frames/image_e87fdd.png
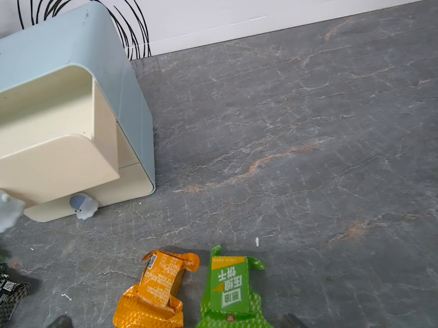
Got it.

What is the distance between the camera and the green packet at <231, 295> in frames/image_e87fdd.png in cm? The green packet at <231, 295> in frames/image_e87fdd.png sits about 19.7 cm away.
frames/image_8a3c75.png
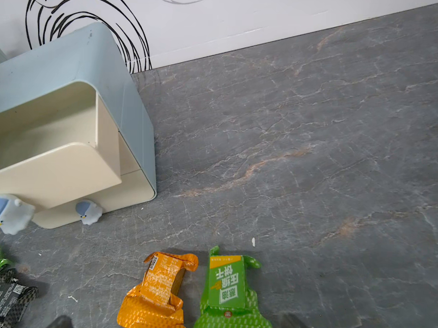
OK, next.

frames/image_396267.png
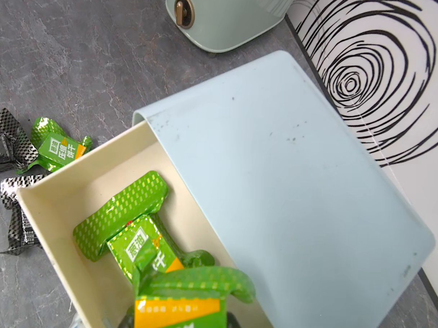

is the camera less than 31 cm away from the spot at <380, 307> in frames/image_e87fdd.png Yes.
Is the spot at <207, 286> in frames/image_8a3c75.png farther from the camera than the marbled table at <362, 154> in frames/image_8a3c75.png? No.
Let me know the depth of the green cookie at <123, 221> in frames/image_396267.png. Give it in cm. Roughly 14.7 cm from the viewpoint.
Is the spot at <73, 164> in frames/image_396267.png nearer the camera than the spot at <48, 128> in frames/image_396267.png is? Yes.
